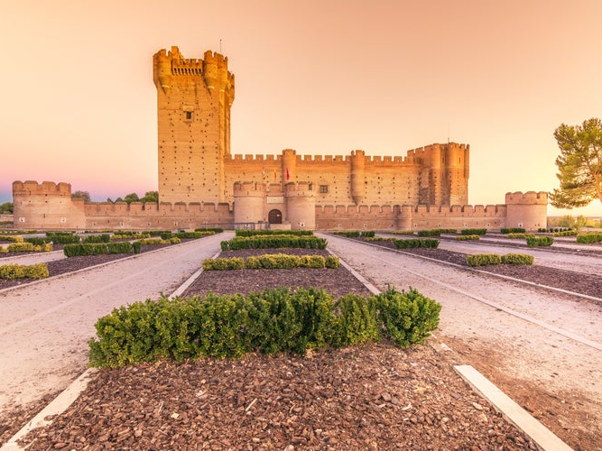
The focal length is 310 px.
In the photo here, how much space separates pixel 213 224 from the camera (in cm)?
3130

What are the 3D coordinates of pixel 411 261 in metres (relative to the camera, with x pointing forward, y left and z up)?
(9.14, -3.26, -1.05)

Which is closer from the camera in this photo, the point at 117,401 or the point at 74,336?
the point at 117,401

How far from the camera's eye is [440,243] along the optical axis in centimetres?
1545

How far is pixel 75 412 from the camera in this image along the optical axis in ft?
6.85

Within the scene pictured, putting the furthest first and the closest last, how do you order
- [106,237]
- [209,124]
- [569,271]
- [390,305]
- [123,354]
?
[209,124] > [106,237] > [569,271] > [390,305] > [123,354]

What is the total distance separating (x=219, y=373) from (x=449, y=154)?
1667 inches

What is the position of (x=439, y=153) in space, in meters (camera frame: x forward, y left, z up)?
(39.04, -17.59, 9.05)

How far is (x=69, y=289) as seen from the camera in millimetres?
6012

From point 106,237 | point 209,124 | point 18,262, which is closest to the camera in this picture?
point 18,262

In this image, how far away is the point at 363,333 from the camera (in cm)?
308

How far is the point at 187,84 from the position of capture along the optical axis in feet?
115

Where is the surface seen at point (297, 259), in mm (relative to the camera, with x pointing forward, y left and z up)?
(8047, 80, -867)

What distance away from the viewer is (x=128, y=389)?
2.37m

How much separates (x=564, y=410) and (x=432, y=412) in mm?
914

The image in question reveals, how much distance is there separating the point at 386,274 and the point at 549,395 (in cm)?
482

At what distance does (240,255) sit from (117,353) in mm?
7380

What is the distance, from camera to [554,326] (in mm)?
3715

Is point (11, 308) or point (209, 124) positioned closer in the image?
point (11, 308)

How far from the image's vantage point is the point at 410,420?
1924mm

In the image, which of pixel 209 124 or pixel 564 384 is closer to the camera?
pixel 564 384

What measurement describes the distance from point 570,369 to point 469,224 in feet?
112

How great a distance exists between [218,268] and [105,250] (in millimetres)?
5720
